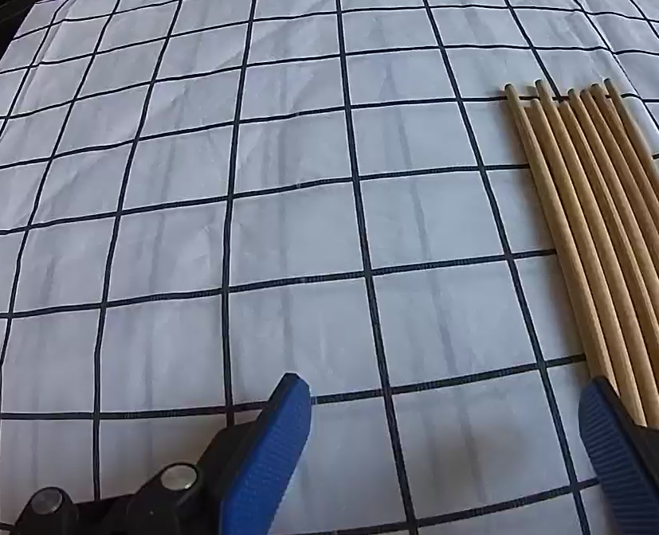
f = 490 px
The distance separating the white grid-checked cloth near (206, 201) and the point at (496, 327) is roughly 4.4 inches.
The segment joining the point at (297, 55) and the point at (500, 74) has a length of 3.8 inches.
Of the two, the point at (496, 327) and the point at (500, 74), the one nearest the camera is the point at (496, 327).
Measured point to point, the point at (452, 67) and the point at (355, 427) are 6.3 inches apart.
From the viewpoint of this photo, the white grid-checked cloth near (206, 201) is 7.0 inches away.
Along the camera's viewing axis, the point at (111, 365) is 5.9 inches out.
